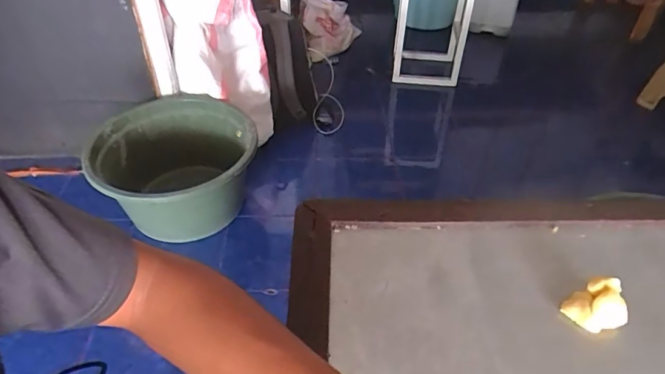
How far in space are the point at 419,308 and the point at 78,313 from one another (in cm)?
27.4

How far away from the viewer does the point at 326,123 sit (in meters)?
2.025

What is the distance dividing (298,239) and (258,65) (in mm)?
1262

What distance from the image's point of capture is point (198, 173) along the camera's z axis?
5.139 ft

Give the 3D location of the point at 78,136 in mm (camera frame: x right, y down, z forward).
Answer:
(-871, -173, 1546)

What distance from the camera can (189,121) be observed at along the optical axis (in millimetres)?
1540

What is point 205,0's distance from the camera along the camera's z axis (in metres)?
1.365

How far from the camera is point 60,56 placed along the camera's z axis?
1482mm

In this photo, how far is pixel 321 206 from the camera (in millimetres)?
491

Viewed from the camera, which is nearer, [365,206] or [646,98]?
[365,206]

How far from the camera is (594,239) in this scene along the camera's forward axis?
467mm

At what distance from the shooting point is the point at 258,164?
2045 millimetres

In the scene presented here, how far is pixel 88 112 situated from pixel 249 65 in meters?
0.596

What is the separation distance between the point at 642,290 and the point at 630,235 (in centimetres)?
6.6

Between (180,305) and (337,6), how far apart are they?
2.123 m

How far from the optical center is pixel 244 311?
337mm

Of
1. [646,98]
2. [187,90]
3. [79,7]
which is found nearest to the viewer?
[79,7]

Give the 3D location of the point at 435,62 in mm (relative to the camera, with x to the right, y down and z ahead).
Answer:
(564, -687, 2478)

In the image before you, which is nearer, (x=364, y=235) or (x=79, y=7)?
(x=364, y=235)

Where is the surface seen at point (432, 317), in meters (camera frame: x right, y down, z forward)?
(0.089, 0.117, 0.403)

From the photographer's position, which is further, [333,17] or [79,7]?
[333,17]

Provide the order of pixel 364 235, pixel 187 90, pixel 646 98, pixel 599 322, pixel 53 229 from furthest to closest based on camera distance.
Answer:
pixel 646 98 > pixel 187 90 > pixel 364 235 > pixel 599 322 > pixel 53 229

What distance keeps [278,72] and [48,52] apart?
770mm
